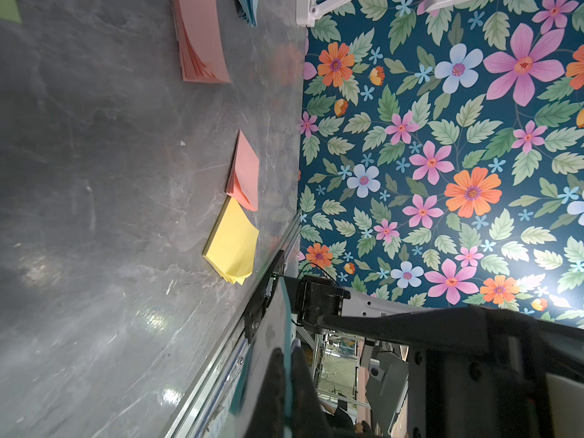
camera to point x=58, y=45 distance pls
Give it in meters. Round it. Answer in JSON.
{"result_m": 0.11}

Compared with point x=120, y=151, is point x=422, y=227 closer to the camera? Answer in JSON.
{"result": false}

camera to point x=492, y=380 distance pls
Give it in meters. Round it. Answer in JSON.
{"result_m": 0.10}

